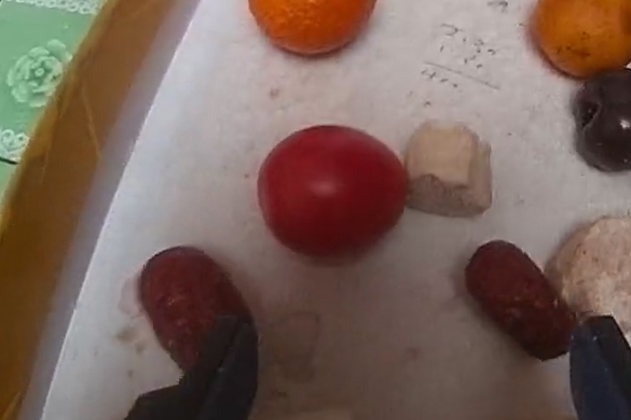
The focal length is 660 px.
| depth at the red tomato (centimetres) | 13.4 |
| width of the red tomato (centimetres) | 3.3 |
